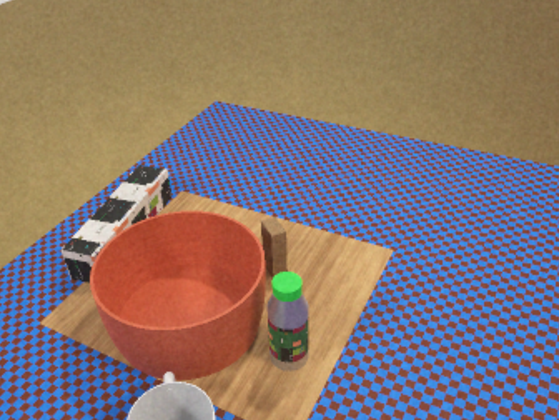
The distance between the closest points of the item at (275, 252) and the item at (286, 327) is 10.0 centimetres.
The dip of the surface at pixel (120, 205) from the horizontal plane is 0°.
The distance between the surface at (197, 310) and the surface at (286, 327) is 15.3 centimetres.
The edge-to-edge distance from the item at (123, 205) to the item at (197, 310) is 4.0 centimetres.
